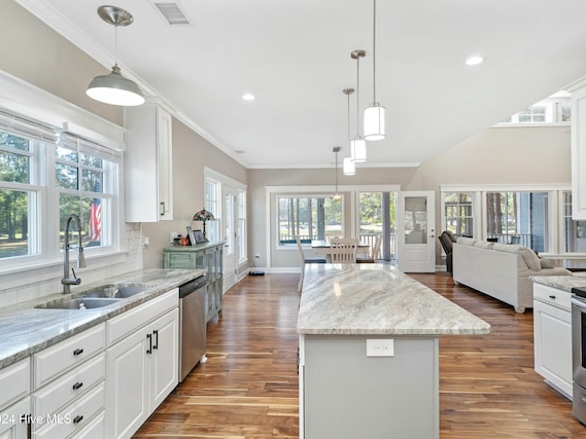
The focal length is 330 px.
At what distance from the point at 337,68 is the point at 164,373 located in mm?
2852

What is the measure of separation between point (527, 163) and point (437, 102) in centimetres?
596

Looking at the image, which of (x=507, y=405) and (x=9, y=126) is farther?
(x=507, y=405)

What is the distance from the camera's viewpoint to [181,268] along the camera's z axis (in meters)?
3.49

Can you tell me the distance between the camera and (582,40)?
2.46m

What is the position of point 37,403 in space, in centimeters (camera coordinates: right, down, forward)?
(-99, 72, 132)

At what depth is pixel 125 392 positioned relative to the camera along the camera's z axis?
1902 millimetres

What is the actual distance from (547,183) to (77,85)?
9.66 meters

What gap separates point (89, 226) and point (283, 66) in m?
2.12

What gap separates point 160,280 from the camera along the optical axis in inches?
104

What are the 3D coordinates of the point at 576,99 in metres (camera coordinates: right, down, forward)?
(2.25, -0.96, 2.53)

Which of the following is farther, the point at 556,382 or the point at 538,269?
the point at 538,269

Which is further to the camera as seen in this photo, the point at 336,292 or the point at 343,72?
the point at 343,72

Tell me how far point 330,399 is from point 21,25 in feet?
8.93

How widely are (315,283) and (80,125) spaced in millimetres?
2043

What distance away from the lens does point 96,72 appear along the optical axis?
107 inches

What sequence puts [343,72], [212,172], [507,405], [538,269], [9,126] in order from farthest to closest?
1. [212,172]
2. [538,269]
3. [343,72]
4. [507,405]
5. [9,126]

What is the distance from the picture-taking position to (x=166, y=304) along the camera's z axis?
2.42m

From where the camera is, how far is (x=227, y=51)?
271 centimetres

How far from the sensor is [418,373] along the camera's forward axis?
150 cm

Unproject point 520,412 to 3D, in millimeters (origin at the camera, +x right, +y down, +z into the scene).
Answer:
(1600, 1359, 2247)

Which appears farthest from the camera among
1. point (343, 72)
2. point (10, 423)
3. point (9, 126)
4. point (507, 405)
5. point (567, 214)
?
point (567, 214)

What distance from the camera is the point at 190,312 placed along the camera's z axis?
282cm
